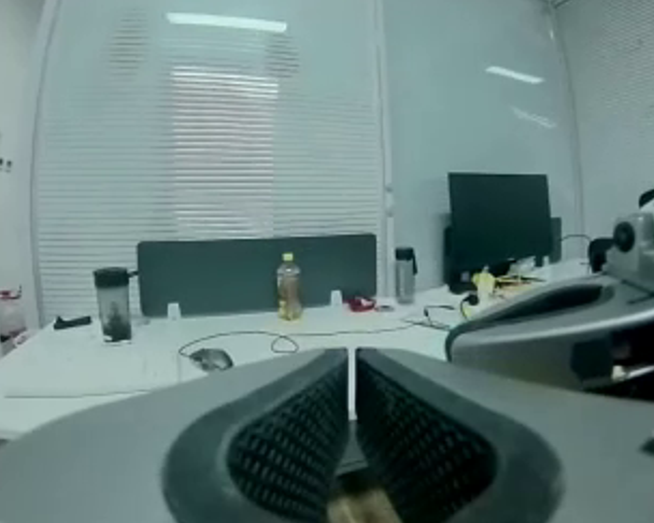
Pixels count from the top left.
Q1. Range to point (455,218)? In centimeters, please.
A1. ~113.4 centimeters

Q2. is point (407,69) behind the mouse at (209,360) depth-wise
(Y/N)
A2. Y

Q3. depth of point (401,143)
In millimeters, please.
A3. ~1202 millimeters

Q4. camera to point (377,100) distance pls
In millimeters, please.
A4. ~1155 millimeters

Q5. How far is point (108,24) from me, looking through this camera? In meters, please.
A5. ~0.826 meters

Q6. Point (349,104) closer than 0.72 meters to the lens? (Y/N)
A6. N

